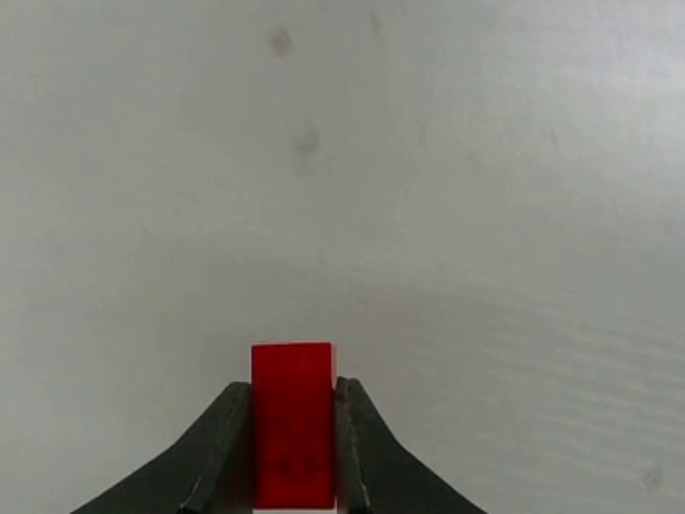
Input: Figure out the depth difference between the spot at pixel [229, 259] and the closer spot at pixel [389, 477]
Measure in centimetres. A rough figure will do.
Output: 11 cm
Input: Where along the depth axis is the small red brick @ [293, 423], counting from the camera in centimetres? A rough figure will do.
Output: 14 cm
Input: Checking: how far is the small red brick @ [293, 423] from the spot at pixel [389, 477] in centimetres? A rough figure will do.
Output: 5 cm
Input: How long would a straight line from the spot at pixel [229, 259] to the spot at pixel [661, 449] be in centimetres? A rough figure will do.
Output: 12 cm
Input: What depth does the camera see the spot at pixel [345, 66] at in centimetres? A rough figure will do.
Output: 19 cm
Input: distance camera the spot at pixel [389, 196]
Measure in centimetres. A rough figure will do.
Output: 19 cm
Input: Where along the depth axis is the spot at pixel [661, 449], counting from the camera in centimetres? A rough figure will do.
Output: 18 cm
